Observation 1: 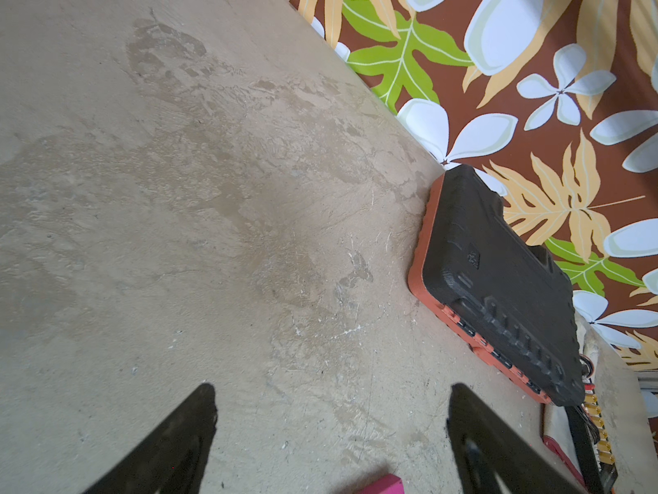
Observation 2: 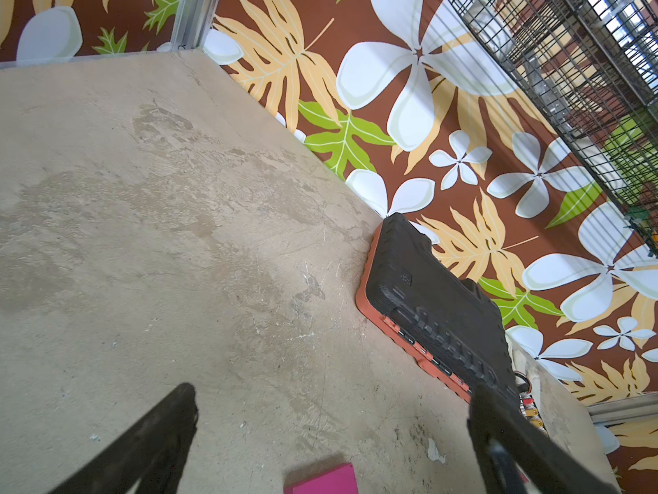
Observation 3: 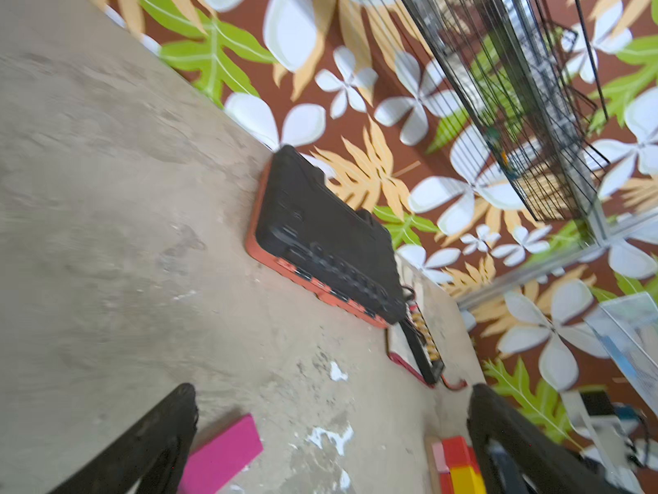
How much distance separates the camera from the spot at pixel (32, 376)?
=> 16.8 centimetres.
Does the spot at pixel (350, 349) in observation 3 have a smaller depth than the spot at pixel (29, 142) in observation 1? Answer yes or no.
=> No.
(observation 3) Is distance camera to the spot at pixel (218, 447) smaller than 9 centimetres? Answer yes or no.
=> No.
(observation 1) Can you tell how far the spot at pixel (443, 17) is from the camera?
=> 34.5 centimetres.
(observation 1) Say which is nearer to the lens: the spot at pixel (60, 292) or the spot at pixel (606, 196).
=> The spot at pixel (60, 292).
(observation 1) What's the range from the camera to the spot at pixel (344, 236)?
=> 28.6 centimetres.
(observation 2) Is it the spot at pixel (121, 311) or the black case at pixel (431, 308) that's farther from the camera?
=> The black case at pixel (431, 308).
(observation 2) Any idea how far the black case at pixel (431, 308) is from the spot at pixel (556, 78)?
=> 33.7 centimetres.
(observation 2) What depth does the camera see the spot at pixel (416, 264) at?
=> 40.2 centimetres.
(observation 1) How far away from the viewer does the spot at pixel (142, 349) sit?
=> 17.2 centimetres.
